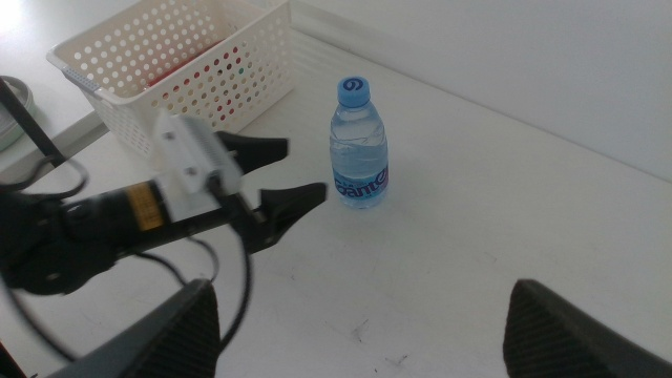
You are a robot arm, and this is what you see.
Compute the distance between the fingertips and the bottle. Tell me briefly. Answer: Estimated at 0.382 m.
